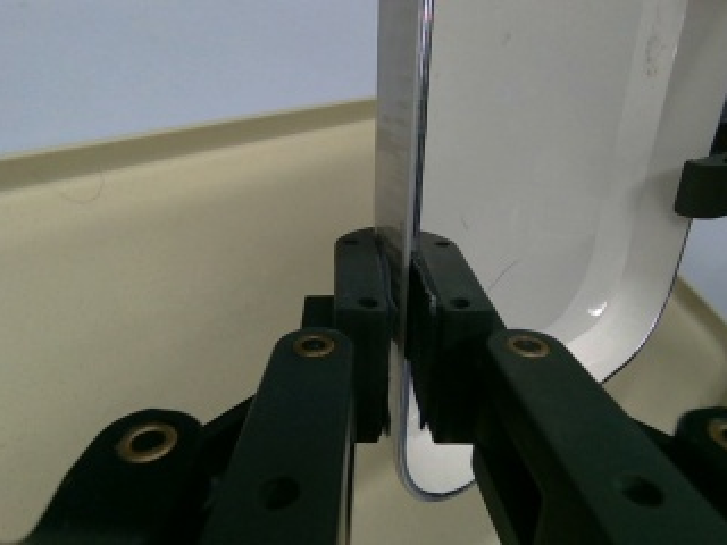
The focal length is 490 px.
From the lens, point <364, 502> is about 173 mm away.
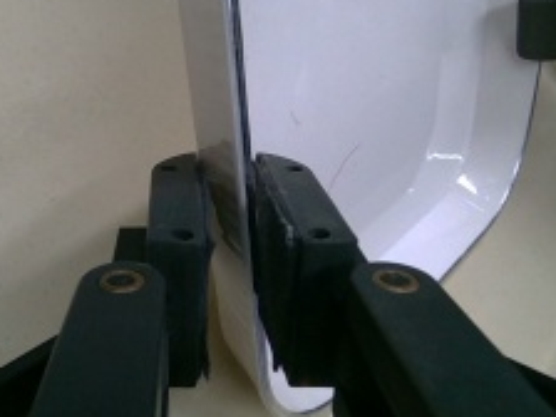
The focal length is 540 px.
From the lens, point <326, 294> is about 81 mm away.
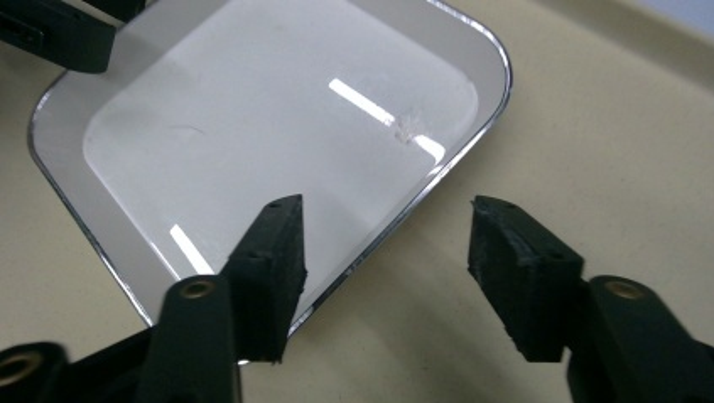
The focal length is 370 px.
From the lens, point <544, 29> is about 146 mm away.
